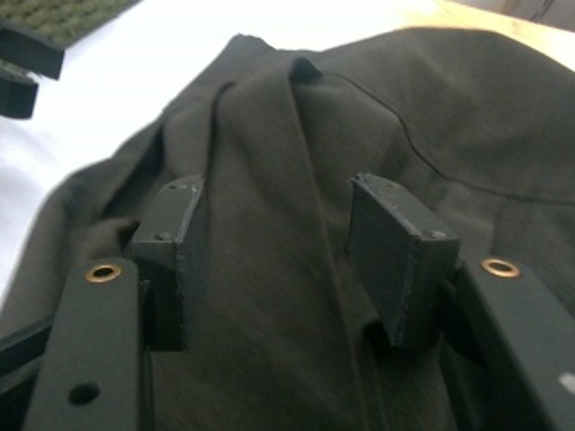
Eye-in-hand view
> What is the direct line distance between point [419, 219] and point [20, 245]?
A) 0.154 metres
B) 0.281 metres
B)
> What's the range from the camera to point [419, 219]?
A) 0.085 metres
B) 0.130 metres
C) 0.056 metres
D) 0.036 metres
A)
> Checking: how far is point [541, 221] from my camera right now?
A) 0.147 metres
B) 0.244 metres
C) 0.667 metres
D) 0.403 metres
B)
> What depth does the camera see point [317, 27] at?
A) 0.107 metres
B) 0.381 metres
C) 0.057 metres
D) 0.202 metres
B)
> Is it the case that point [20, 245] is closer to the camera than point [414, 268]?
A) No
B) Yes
A)
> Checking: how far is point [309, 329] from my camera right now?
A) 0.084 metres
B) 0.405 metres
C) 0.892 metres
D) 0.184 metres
D)
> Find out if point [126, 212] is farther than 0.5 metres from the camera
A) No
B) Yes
A)
